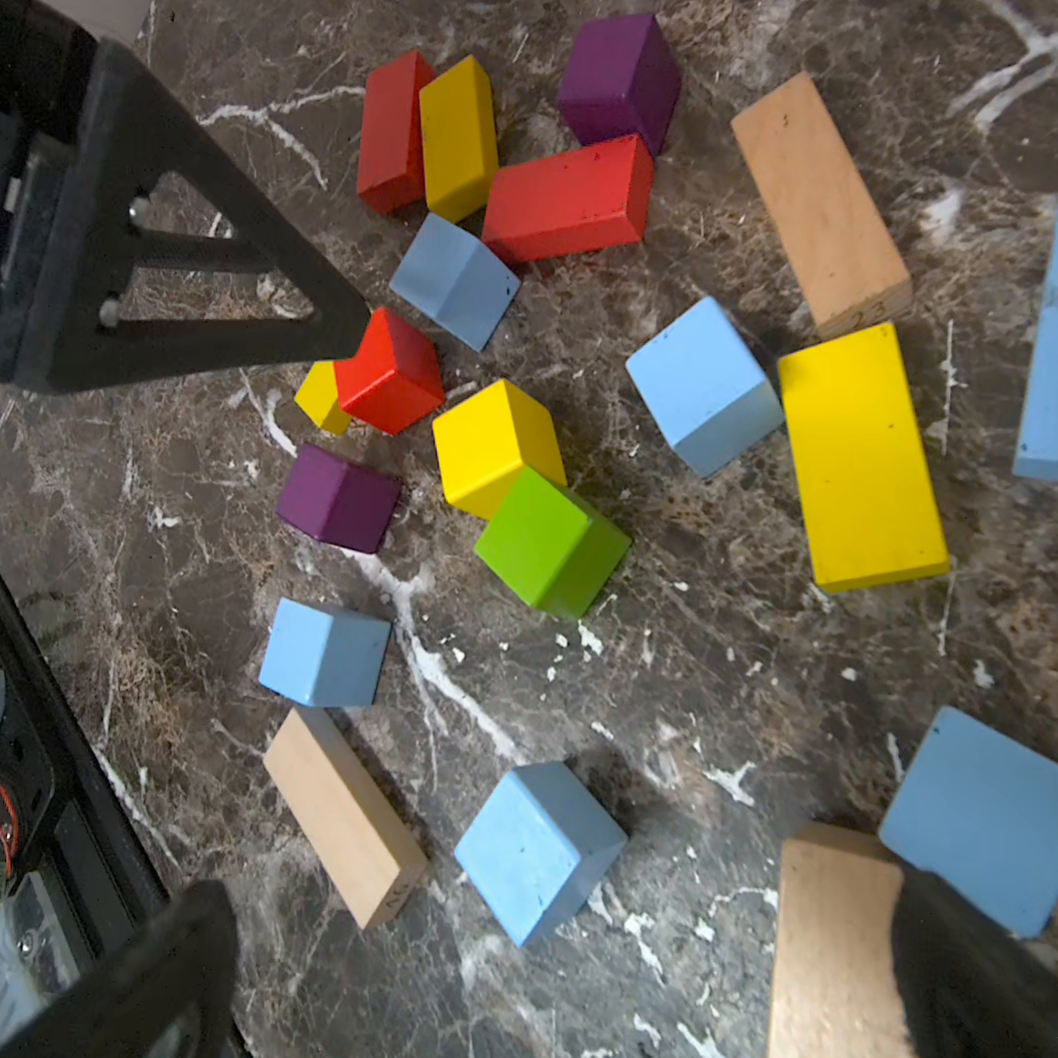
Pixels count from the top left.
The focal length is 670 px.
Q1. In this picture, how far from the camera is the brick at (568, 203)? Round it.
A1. 9 inches

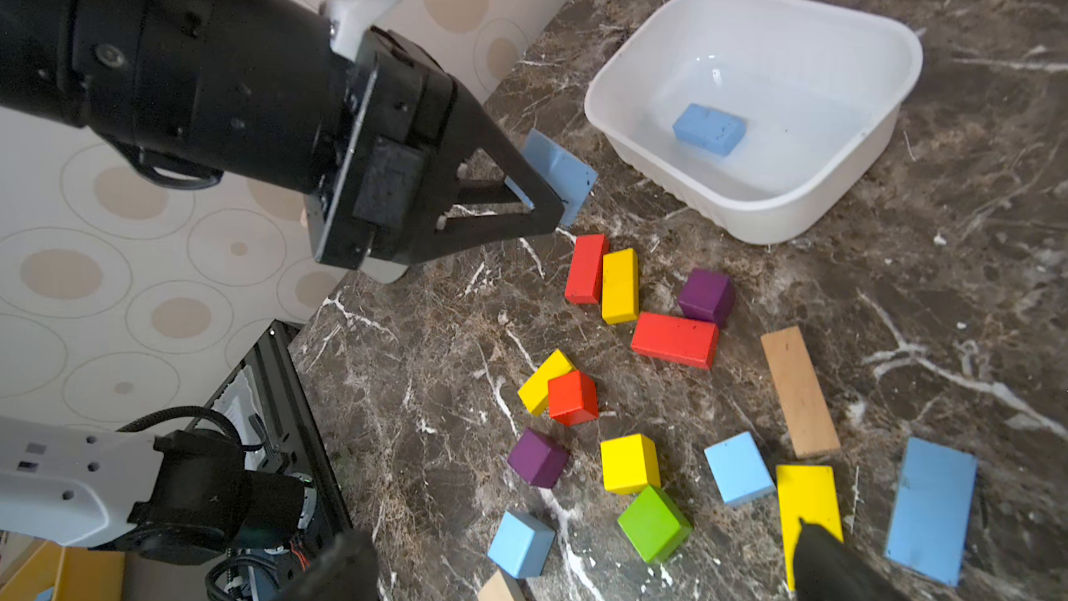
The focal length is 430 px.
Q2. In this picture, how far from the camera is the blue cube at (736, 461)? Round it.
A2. 10 inches

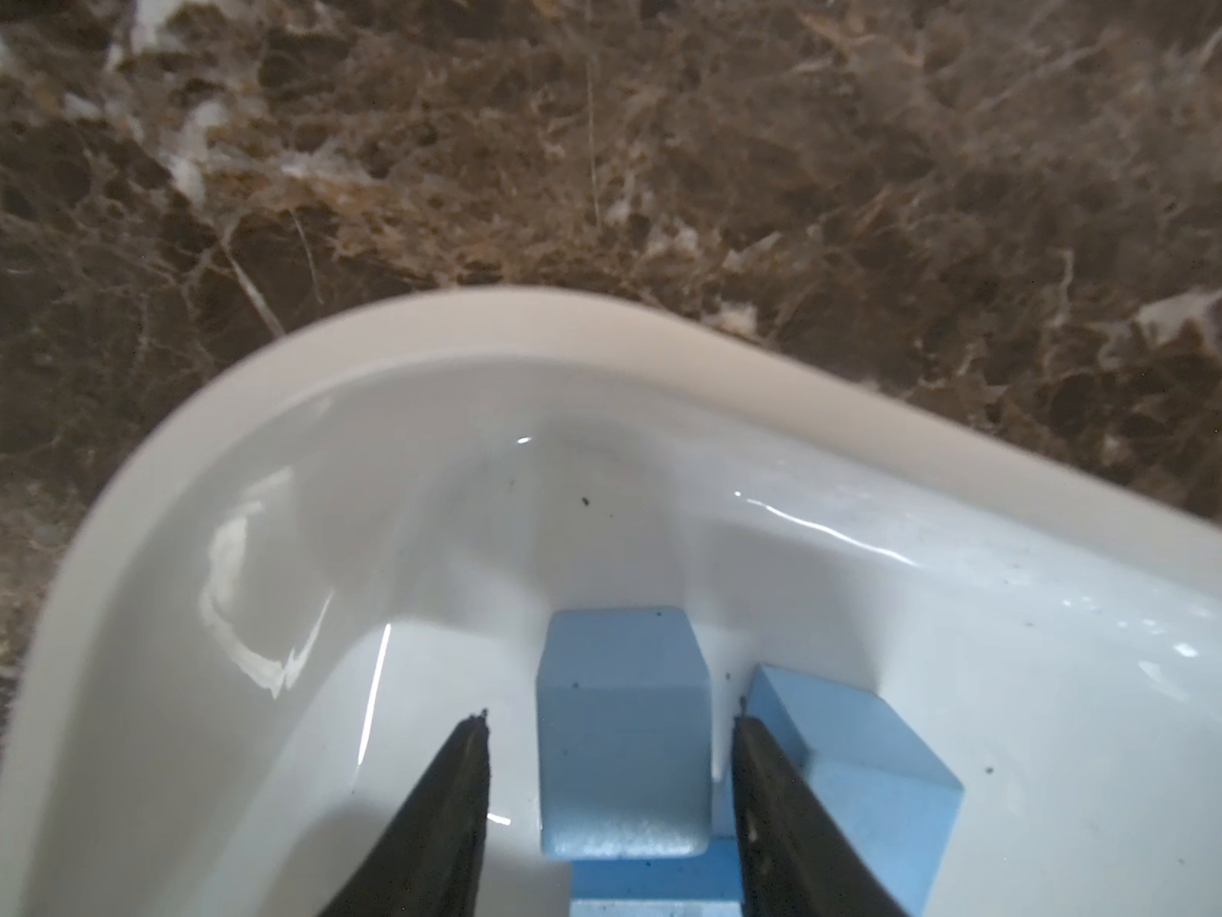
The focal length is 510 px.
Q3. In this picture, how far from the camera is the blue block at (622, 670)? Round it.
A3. 4 inches

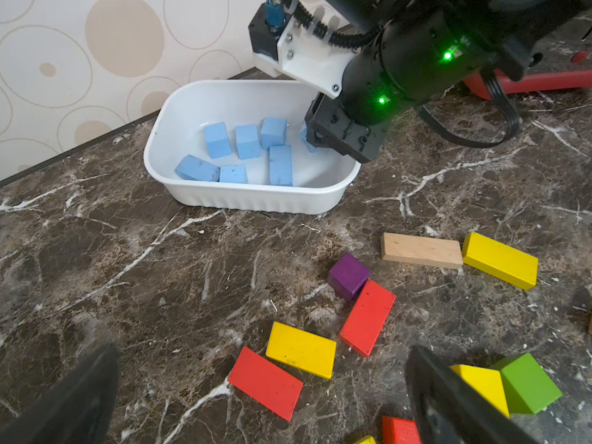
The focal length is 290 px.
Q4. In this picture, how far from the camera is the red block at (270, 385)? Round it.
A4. 10 inches

